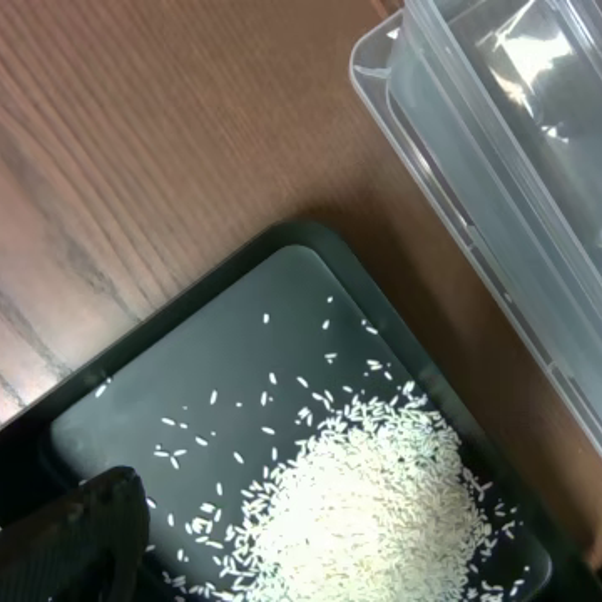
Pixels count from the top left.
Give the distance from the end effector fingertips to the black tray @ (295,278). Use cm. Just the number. 20.0
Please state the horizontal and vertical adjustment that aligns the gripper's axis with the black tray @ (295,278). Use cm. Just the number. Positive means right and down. -4.5, 4.2
